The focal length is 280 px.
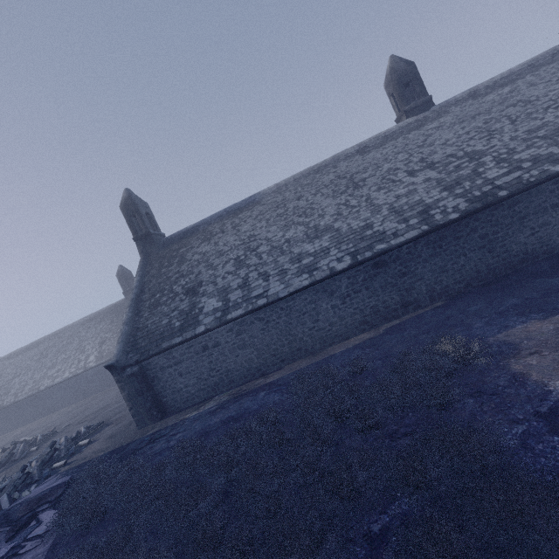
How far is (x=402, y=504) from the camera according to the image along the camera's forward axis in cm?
410

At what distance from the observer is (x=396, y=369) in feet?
23.4

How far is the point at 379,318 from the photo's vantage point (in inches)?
463

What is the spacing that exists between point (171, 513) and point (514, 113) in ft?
68.7

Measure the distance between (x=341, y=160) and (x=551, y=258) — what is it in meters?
11.4

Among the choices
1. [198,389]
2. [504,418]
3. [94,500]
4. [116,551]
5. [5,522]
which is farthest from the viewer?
[198,389]

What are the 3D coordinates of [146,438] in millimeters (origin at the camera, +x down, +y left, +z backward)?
(6349, 5305, -11133)

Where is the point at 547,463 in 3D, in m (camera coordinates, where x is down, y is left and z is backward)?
(2.48, -3.61, -3.77)

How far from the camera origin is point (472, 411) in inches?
204

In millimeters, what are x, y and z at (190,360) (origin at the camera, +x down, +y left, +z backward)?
(3634, 3987, -12570)

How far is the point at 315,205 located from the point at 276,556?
1379cm

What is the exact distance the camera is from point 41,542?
23.5ft

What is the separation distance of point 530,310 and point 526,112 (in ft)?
39.8

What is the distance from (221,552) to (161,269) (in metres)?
14.6

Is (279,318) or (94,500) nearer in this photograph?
(94,500)

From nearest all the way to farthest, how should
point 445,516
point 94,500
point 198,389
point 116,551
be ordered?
1. point 445,516
2. point 116,551
3. point 94,500
4. point 198,389

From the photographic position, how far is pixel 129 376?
12.5m

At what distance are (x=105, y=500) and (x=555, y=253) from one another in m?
17.2

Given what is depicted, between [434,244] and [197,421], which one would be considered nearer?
[197,421]

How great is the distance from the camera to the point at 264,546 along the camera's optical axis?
13.0 ft

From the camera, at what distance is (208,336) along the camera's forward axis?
1243 centimetres

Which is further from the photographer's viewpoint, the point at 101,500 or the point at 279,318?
the point at 279,318

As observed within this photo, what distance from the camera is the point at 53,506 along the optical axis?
8.74 m
